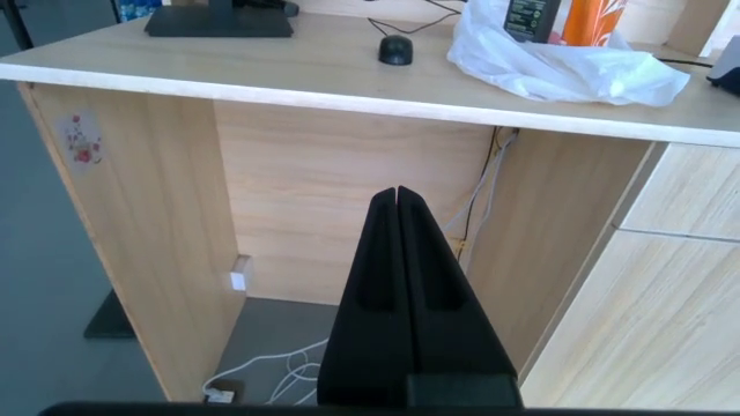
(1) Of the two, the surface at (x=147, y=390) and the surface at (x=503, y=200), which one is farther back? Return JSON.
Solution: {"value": "surface at (x=147, y=390)"}
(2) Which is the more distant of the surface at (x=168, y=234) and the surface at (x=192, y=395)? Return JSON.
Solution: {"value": "surface at (x=192, y=395)"}
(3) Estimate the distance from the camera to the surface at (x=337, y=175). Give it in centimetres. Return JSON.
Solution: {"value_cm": 107.2}
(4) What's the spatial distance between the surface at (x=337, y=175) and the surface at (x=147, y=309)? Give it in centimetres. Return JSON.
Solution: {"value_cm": 56.5}
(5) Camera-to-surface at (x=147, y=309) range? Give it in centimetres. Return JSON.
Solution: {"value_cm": 76.6}
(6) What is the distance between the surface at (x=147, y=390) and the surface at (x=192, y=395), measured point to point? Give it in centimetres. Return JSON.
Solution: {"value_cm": 22.5}
